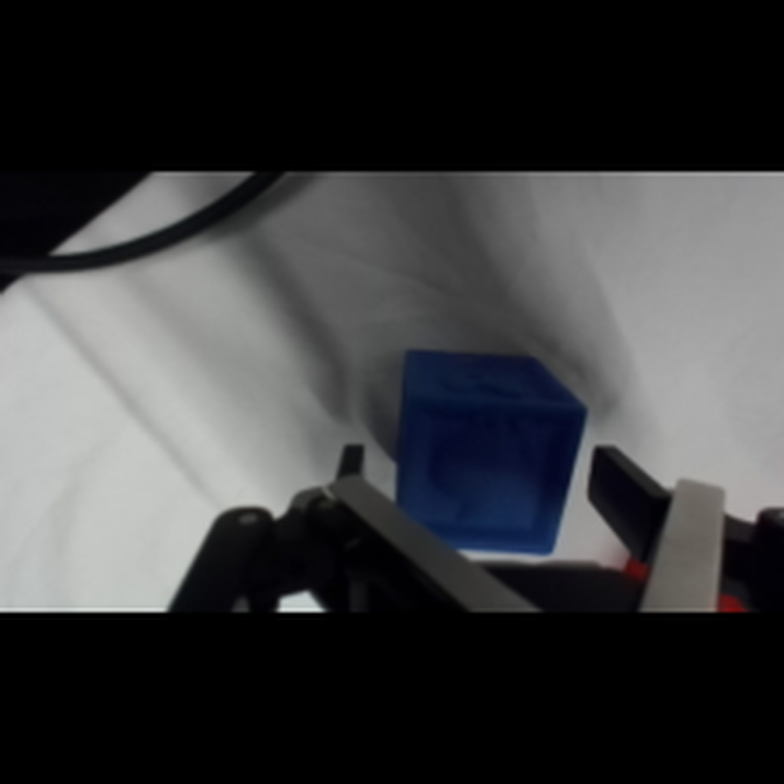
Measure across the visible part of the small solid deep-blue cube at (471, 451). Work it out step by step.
True span ≈ 5.6 cm
Opposite edges: (399, 445), (574, 460)
Span in the image = sqrt((574 - 399)^2 + (460 - 445)^2) = 176 px
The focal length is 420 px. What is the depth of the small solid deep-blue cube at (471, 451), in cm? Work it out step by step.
Distance = focal length * true span / span in the image = 420 * 5.6 / 176 = 13.4 cm
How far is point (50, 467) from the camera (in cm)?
19.6
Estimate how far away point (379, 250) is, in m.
0.161
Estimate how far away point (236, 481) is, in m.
0.196
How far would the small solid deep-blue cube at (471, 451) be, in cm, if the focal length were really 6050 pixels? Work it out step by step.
Distance = focal length * true span / span in the image = 6050 * 5.6 / 176 = 192.5 cm
